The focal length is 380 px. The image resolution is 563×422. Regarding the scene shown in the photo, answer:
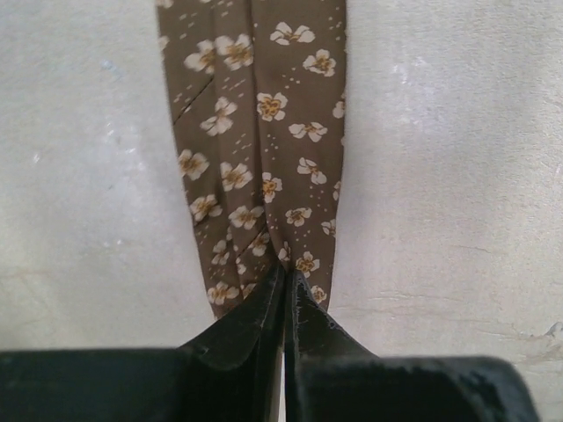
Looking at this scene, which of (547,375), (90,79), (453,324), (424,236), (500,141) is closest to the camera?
(90,79)

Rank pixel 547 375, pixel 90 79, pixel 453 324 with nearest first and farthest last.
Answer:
pixel 90 79 → pixel 453 324 → pixel 547 375

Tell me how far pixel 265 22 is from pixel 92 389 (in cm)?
11.9

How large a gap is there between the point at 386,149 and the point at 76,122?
4.54 inches

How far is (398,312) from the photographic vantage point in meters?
0.196

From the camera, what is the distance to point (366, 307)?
192mm

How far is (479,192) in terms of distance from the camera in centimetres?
16.3

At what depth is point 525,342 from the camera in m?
0.217

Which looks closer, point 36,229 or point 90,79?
point 90,79

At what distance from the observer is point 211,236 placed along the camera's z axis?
0.162m

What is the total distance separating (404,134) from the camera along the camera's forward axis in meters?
0.148

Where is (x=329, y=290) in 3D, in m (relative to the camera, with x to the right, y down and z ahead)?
(0.022, 0.037, 0.174)

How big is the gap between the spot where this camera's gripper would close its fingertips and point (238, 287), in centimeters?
3.4

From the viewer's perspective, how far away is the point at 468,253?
18.0cm

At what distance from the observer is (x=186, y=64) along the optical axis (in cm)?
12.9

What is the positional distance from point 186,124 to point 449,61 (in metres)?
0.098

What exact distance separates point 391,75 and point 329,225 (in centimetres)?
6.3

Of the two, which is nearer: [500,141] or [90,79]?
[90,79]

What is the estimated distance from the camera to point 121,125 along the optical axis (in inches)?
5.49

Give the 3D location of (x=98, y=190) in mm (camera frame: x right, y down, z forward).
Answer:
(-70, -8, 151)

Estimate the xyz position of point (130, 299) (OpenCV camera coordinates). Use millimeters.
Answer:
(-69, 41, 179)

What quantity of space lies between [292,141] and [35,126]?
90 mm

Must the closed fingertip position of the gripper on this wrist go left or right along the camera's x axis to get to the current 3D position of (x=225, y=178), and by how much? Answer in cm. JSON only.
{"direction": "left", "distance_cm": 2.4}

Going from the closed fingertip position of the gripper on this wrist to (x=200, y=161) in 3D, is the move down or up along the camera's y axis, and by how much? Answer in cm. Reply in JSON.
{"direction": "up", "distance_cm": 4.4}

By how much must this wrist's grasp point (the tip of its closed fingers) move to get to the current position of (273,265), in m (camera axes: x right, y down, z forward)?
(-0.006, -0.003, 0.005)

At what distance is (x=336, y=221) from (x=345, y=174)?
0.075 ft

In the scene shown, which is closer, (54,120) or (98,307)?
(54,120)
